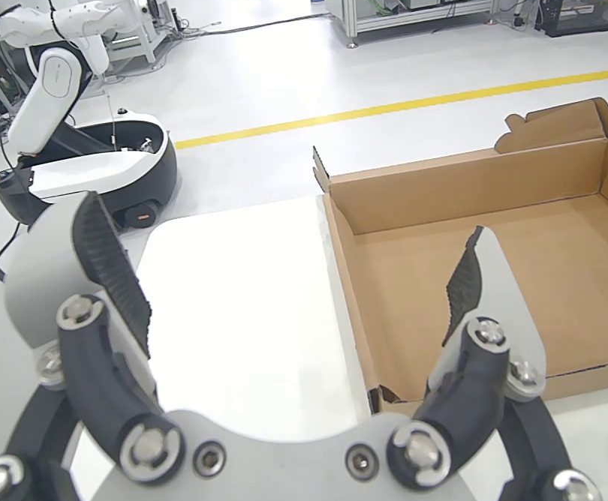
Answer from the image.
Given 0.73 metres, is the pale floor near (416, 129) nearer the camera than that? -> No.
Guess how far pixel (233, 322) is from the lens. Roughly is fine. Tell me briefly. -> Pixel (233, 322) is at a depth of 0.4 metres.
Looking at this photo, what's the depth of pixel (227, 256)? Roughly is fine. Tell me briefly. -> The distance between the lens and pixel (227, 256) is 0.4 metres.
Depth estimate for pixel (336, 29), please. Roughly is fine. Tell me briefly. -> Pixel (336, 29) is at a depth of 3.0 metres.
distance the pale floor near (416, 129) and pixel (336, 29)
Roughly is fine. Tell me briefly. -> Between the pale floor near (416, 129) and pixel (336, 29), the distance is 1.8 metres.
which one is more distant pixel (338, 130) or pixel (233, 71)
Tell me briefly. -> Of pixel (338, 130) and pixel (233, 71), the one with the larger depth is pixel (233, 71).
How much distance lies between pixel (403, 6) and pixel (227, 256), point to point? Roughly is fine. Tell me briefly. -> The actual distance between pixel (403, 6) and pixel (227, 256) is close to 3.0 metres.
